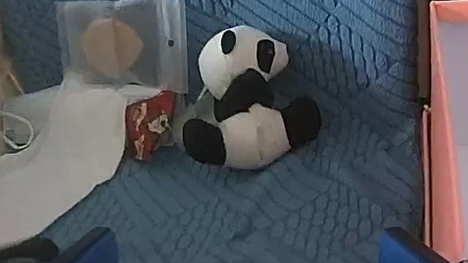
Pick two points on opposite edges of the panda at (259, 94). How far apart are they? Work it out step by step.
True size ≈ 9.6 cm
Edges: (242, 168), (272, 39)
Size in the image = √((272 − 242)² + (168 − 39)²) = 132 px
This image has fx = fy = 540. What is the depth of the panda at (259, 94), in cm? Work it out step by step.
Distance from the camera = focal length × true size / size in the image = 540 × 9.6 / 132 = 39.3 cm
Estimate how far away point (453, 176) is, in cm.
19.9
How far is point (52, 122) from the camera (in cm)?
45.8
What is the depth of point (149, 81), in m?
0.446
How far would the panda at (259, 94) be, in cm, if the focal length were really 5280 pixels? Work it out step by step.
Distance from the camera = focal length × true size / size in the image = 5280 × 9.6 / 132 = 384.0 cm
